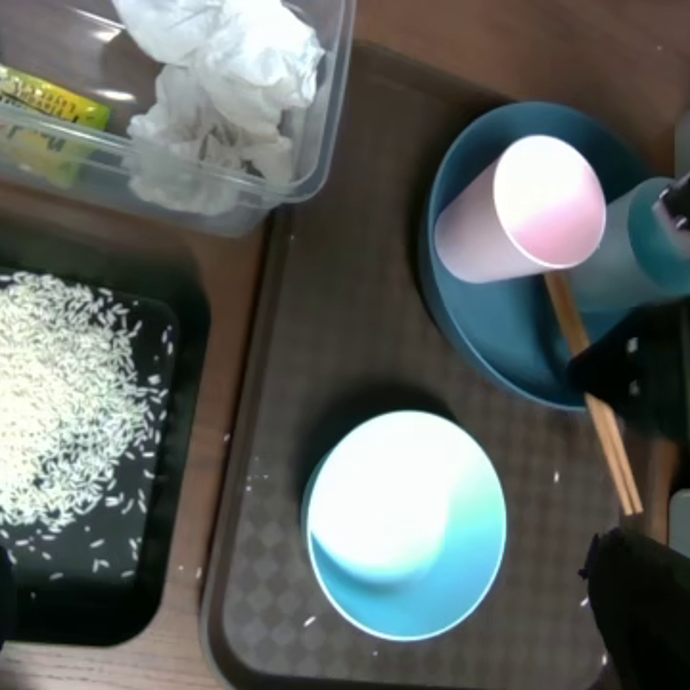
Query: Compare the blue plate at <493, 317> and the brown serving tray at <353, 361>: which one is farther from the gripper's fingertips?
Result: The blue plate
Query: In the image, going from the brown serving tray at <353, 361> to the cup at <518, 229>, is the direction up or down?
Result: Up
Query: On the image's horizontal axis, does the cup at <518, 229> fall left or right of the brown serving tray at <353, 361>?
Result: Right
